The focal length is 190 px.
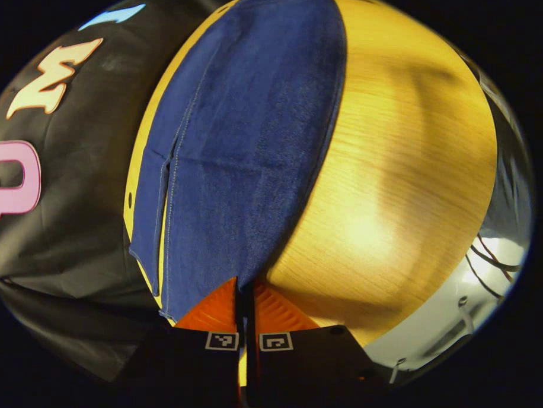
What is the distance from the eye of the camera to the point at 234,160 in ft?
0.479

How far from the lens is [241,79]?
14.5 centimetres

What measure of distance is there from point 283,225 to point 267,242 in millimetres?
17

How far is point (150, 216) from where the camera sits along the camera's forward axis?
0.288 m

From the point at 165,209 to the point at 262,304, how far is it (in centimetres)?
22.0

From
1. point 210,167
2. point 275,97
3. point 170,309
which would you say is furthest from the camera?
point 170,309

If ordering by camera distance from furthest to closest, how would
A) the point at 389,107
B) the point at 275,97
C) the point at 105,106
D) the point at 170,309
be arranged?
the point at 105,106 → the point at 170,309 → the point at 275,97 → the point at 389,107

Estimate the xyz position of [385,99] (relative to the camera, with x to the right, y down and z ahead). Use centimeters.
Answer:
(6.5, -6.4, 7.5)

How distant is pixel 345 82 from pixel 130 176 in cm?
66.4

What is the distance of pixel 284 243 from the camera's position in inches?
4.73

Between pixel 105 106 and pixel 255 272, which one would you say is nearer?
pixel 255 272

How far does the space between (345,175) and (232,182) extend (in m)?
0.087

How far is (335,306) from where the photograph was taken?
0.094 metres

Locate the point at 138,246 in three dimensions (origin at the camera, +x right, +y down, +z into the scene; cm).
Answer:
(-31.1, 11.7, 35.8)

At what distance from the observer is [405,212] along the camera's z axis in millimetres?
74

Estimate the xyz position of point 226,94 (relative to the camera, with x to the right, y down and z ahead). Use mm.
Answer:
(-43, -128, 160)

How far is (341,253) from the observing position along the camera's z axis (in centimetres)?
9.5

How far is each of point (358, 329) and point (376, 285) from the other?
1.43 inches

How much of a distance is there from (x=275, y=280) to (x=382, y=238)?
7.8 centimetres

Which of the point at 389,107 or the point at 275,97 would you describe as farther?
the point at 275,97

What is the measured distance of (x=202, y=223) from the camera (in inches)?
6.78

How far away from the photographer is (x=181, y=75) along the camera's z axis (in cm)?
25.8
